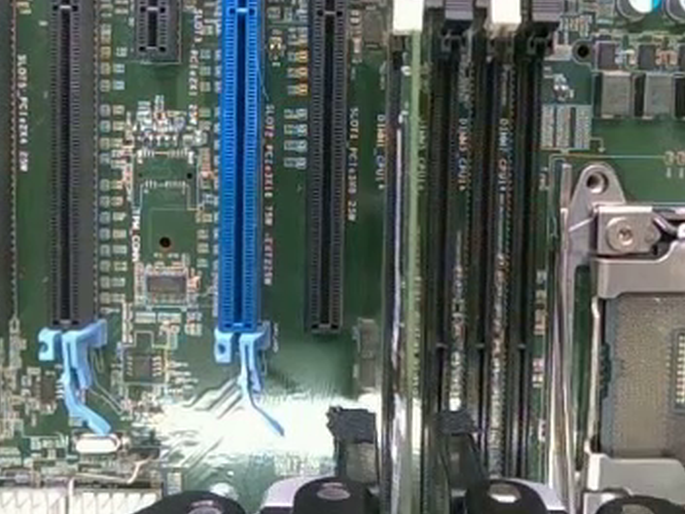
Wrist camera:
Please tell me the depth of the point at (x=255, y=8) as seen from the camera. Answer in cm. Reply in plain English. Close to 17.5 centimetres.
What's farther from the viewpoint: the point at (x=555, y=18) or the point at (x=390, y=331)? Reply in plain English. I'd go with the point at (x=390, y=331).
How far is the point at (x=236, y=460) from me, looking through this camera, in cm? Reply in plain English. I'd estimate 19.9 centimetres.
